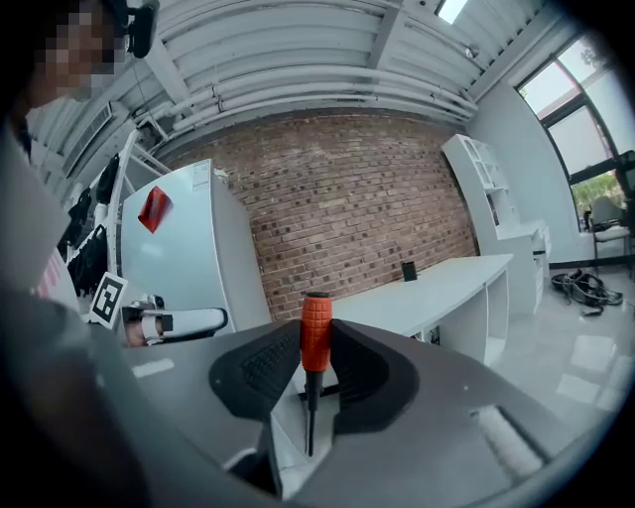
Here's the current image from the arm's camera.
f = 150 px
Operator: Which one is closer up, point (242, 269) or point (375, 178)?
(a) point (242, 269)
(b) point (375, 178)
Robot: (a)
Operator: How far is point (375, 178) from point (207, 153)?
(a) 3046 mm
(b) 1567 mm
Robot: (b)
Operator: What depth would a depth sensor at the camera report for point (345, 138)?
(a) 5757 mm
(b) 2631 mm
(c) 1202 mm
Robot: (c)
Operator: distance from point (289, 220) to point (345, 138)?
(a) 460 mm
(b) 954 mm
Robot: (b)
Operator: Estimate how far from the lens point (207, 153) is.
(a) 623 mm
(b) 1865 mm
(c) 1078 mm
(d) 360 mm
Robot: (c)
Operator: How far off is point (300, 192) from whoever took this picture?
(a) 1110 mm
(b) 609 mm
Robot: (a)
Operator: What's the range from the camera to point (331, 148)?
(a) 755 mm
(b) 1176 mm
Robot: (b)
